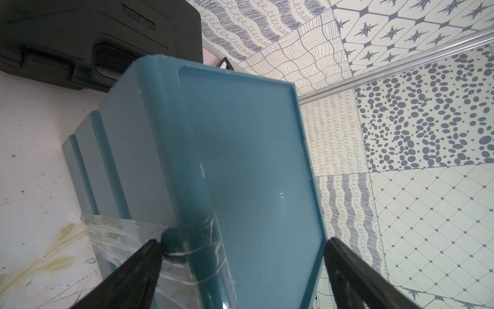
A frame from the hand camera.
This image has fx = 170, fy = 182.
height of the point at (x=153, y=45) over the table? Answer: 5.5 centimetres
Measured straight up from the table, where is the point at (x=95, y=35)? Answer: 5.9 centimetres
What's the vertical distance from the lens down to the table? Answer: 29.5 centimetres
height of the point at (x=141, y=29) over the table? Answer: 5.6 centimetres
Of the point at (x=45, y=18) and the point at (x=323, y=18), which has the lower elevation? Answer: the point at (x=45, y=18)
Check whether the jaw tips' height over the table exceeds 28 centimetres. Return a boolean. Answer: false
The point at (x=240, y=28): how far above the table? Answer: 4.6 centimetres
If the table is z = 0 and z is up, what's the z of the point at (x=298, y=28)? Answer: 14.4 centimetres
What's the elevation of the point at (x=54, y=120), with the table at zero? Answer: 0.0 centimetres
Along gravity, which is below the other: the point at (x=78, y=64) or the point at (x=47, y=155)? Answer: the point at (x=47, y=155)
